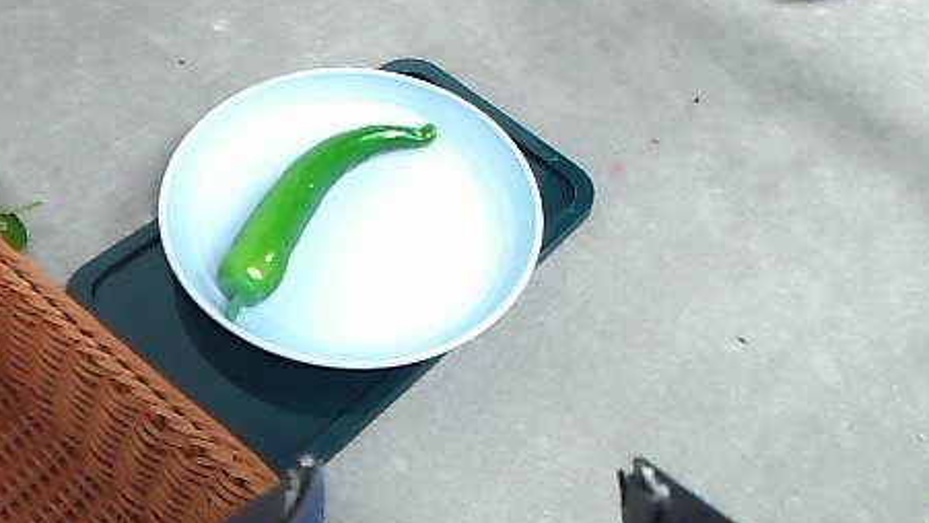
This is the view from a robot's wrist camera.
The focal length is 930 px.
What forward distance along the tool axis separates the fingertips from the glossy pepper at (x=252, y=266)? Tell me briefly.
0.327 m from the fingertips.
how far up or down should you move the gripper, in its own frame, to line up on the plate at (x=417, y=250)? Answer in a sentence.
Move the gripper 0.081 m down.
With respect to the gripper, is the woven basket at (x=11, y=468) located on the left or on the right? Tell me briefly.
Should be left.
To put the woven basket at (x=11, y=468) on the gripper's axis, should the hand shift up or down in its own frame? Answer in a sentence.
Shift down.
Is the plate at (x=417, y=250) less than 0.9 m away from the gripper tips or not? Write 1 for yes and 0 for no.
1
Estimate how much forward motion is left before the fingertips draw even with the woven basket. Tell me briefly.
0.245 m or so.
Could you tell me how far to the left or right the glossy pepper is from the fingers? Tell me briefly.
0.112 m left, roughly.
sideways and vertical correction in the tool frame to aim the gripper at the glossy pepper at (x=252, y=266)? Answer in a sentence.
Go 0.112 m left and 0.074 m down.
